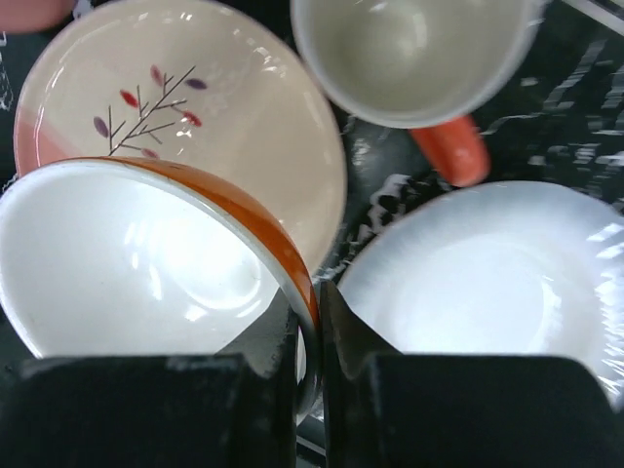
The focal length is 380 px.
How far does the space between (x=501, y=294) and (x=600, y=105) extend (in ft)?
0.44

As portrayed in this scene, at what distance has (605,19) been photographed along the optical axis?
217 mm

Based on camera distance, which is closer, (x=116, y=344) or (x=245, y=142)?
(x=116, y=344)

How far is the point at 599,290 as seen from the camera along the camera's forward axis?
0.23 metres

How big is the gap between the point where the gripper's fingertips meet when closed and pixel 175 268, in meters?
0.06

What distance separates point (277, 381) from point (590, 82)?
0.27 m

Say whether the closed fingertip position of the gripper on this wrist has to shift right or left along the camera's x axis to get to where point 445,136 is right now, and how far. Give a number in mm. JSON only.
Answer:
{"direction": "right", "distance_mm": 56}

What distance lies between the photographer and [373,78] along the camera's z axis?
0.757 ft

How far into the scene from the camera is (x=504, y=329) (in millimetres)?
274

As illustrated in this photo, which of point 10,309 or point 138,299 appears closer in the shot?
point 10,309

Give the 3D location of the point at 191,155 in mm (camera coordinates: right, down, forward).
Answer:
(-79, -53, 243)

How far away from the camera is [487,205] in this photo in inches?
8.36

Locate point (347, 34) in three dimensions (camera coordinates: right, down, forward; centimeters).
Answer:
(1.9, -12.0, 22.3)

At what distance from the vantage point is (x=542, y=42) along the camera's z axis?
0.726 ft

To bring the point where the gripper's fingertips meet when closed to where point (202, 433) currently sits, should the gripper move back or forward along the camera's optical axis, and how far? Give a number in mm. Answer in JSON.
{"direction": "back", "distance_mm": 114}

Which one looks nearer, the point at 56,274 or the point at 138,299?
the point at 56,274

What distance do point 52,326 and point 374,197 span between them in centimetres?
18.9

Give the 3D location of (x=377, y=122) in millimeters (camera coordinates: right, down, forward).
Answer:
(25, -46, 151)

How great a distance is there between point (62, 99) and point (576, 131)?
1.046 ft

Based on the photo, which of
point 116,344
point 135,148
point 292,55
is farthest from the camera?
point 135,148

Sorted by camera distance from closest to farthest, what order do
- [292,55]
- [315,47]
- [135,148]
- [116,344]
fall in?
[315,47] < [116,344] < [292,55] < [135,148]

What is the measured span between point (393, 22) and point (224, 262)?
6.65 inches

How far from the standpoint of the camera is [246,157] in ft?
0.80

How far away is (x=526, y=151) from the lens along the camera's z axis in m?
0.24

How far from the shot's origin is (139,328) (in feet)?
0.55

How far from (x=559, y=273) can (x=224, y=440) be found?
271 millimetres

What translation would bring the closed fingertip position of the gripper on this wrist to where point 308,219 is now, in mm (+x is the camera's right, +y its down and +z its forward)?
(-3, -31, 101)
